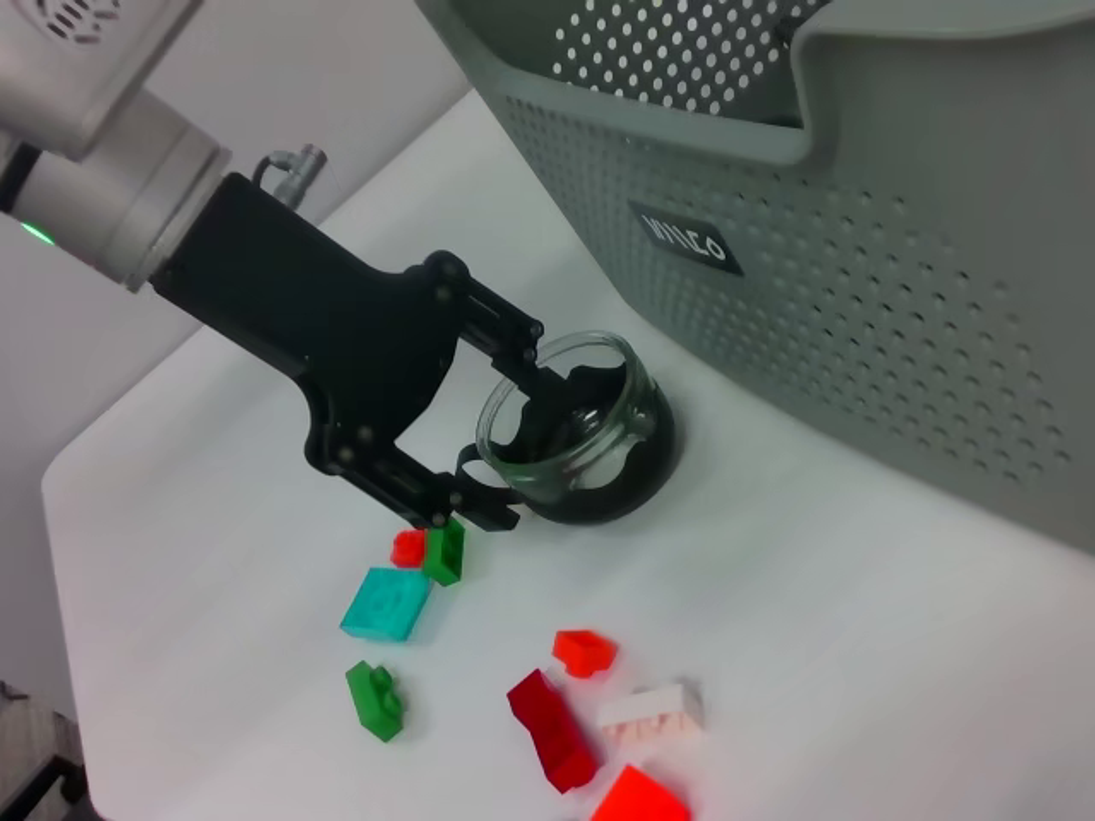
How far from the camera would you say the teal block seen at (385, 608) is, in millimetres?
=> 442
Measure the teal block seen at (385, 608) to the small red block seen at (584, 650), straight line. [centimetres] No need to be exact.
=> 11
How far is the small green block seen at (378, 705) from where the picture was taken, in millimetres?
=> 402
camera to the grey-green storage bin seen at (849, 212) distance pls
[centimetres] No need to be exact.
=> 25
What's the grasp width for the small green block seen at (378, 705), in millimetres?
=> 16
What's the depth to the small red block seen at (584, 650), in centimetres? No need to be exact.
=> 36
